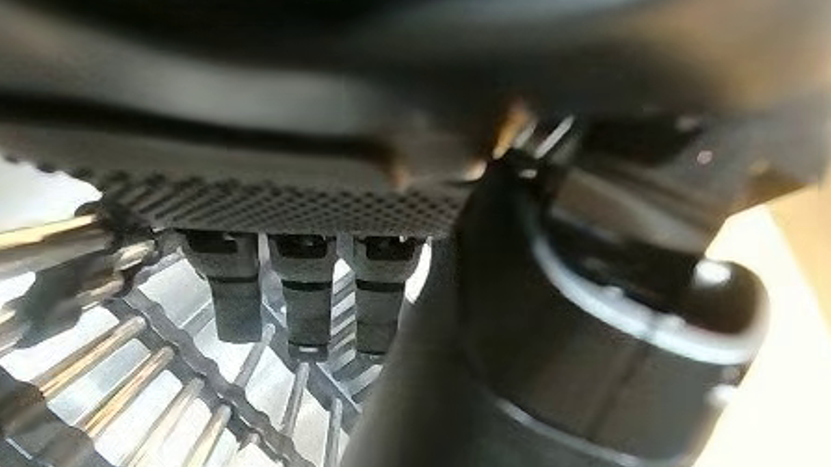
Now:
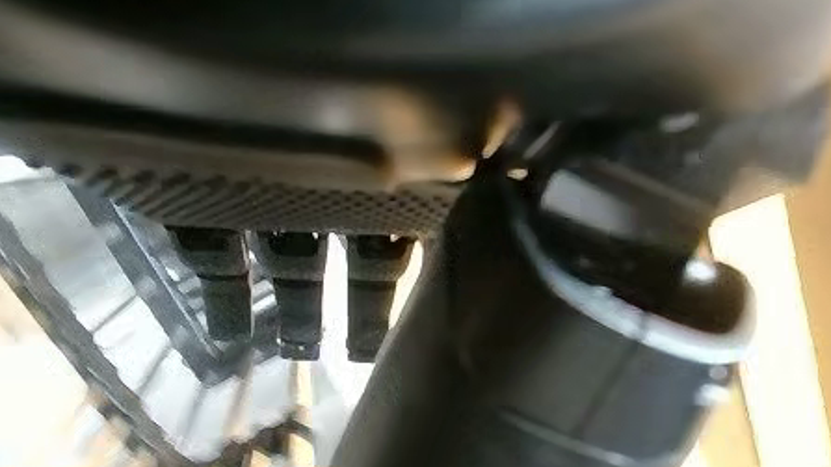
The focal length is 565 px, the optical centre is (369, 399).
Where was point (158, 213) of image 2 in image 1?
on the gripper
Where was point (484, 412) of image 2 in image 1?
on the gripper
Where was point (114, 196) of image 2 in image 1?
on the gripper
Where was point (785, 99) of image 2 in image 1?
on the gripper
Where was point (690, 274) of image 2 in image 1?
on the gripper
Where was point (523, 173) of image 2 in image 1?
on the gripper
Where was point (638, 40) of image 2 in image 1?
on the gripper
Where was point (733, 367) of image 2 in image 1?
on the gripper
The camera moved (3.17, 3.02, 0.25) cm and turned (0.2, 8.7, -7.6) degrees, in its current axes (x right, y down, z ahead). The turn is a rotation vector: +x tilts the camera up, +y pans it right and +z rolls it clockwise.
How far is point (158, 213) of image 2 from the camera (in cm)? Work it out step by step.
In image 1: it moves with the camera, so can't triangulate
Estimated depth ≈ 7.3 cm
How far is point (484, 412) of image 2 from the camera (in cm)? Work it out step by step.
In image 1: it moves with the camera, so can't triangulate
Estimated depth ≈ 5.3 cm
